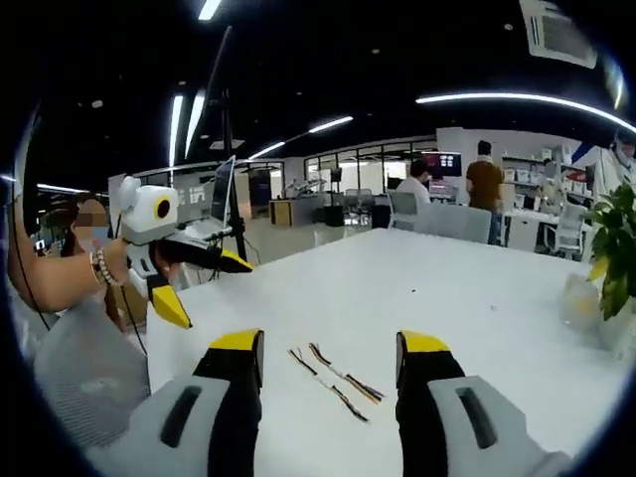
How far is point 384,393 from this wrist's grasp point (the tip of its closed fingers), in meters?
0.19

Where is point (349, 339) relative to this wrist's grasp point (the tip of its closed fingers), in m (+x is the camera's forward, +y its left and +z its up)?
(0.217, -0.031, -0.118)

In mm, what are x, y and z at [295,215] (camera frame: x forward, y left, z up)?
(5204, 744, 671)

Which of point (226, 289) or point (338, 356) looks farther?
point (226, 289)

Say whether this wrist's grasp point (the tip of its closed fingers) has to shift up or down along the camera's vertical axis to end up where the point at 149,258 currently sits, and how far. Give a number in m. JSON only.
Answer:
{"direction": "up", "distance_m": 0.036}

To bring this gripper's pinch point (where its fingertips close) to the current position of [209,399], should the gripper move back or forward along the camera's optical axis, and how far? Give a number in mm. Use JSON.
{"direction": "back", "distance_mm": 82}

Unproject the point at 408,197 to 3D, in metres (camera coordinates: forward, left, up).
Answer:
(2.109, -0.901, 0.482)

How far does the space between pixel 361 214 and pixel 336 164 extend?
1677mm

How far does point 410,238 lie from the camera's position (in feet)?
3.20

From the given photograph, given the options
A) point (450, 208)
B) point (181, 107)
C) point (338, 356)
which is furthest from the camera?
point (181, 107)

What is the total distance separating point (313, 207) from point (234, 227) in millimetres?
4738

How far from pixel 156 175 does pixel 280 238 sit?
454.4 cm

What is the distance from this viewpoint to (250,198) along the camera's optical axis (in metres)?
5.65

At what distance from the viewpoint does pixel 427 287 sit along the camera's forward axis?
0.50 metres

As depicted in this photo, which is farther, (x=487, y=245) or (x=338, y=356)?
(x=487, y=245)

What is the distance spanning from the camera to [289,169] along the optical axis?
580.2 centimetres

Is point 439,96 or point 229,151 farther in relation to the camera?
point 439,96

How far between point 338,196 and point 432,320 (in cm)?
548.1

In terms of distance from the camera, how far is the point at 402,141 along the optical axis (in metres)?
5.25

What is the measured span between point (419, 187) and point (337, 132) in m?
4.44

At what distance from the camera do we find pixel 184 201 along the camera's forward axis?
15.637 feet

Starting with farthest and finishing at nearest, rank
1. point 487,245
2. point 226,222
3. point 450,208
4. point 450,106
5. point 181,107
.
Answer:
point 450,106 > point 181,107 > point 450,208 > point 487,245 > point 226,222

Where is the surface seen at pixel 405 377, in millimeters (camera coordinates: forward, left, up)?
(70, -34, -56)

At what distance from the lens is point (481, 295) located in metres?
0.41

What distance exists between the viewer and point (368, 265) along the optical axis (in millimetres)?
675

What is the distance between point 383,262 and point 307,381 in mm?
503

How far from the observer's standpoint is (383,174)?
18.419 feet
